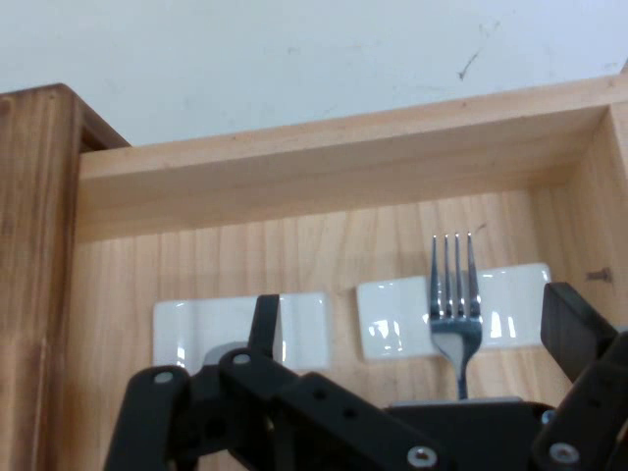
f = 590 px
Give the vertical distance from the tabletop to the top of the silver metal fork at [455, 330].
69 mm.
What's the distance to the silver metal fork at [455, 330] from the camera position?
310 mm.
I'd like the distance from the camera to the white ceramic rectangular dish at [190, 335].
338 mm.
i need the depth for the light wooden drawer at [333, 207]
357 mm.
